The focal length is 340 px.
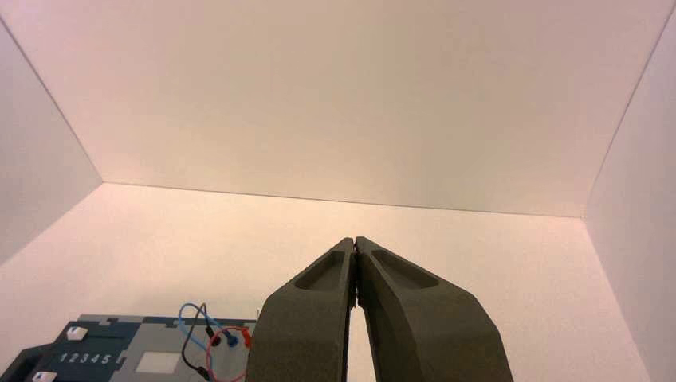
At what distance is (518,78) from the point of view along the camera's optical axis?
512mm

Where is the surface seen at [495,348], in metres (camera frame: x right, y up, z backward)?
(0.033, -0.032, -0.069)

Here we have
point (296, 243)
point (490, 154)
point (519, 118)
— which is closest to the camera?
point (519, 118)

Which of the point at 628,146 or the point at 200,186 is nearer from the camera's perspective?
the point at 628,146

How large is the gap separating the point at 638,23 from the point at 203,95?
68.8cm

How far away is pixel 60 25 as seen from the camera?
0.635 m

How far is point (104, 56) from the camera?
65.7 cm

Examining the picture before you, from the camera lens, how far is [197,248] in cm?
67.5

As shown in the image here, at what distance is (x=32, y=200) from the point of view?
0.740m

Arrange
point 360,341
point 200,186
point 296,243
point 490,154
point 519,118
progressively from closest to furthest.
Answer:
point 360,341 < point 519,118 < point 490,154 < point 296,243 < point 200,186

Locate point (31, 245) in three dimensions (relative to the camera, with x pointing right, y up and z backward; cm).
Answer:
(-65.9, -11.5, -73.4)

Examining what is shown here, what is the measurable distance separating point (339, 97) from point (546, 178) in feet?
1.310

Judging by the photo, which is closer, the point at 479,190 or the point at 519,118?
the point at 519,118

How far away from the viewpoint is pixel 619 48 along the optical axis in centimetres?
46.2

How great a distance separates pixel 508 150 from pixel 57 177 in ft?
3.193

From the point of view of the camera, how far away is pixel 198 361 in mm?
409

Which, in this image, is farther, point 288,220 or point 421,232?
point 288,220

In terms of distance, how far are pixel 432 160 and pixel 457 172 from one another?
0.054m

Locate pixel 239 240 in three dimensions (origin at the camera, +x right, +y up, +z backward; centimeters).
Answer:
(-18.8, -9.7, -68.2)

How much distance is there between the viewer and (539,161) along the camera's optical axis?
588 millimetres

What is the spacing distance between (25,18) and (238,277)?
2.100 feet

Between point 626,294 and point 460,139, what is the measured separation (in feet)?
1.082

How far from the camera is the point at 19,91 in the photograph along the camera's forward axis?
0.695 meters
